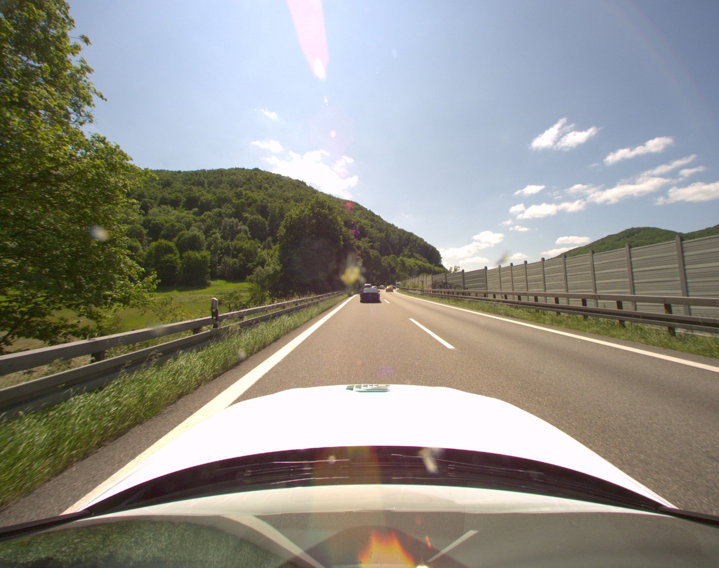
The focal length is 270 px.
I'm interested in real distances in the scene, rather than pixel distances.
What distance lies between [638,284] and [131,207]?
19181 mm

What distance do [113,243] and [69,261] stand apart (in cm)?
143

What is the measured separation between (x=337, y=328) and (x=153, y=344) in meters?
5.73

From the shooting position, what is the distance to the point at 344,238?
183 feet

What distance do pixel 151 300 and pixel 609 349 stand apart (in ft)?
40.7

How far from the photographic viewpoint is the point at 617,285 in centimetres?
1321

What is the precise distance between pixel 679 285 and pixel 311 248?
3757cm

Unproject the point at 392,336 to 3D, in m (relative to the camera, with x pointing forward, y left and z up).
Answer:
(7.92, -0.84, -1.56)

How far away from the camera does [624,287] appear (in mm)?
12847

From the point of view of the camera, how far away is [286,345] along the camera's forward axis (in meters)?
7.29

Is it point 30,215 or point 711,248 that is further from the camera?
point 711,248

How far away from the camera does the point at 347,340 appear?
736 cm

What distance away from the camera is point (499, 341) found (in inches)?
279

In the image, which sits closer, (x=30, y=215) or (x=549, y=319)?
(x=30, y=215)

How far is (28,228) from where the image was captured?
15.6 ft

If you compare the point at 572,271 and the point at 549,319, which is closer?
the point at 549,319

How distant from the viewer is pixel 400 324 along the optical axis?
34.9 ft

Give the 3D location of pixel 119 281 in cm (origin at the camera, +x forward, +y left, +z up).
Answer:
(717, 653, 3)

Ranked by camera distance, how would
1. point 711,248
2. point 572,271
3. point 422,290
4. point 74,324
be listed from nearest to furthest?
point 74,324
point 711,248
point 572,271
point 422,290

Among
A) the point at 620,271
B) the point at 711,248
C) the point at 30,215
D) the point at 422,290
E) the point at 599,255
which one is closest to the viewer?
the point at 30,215

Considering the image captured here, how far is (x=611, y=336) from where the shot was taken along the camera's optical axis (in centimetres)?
761

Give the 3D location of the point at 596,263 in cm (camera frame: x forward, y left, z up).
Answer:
(1431, -1235, 99)

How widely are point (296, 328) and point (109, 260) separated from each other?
5.39 m
